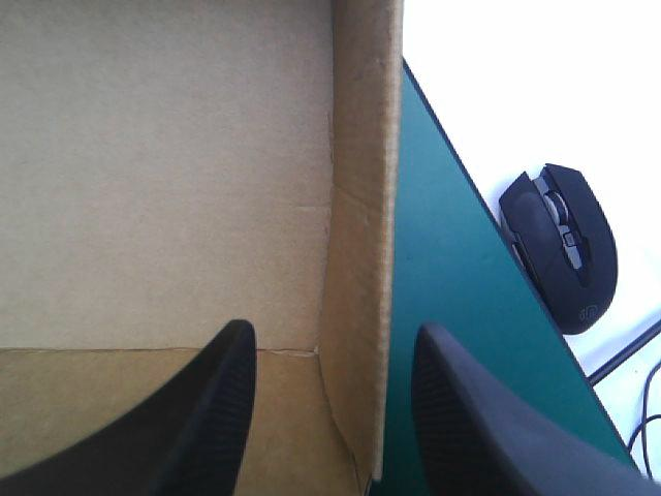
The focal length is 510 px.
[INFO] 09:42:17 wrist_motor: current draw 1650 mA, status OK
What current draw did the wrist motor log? 1650 mA
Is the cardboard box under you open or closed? It's open.
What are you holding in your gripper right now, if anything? Nothing that I can see.
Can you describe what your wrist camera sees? My two dark gripper fingers are over a cardboard box and its edge, with a dark teal surface beside it and a black computer mouse and a cable on a white surface to the right.
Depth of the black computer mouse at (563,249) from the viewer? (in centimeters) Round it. 29 cm
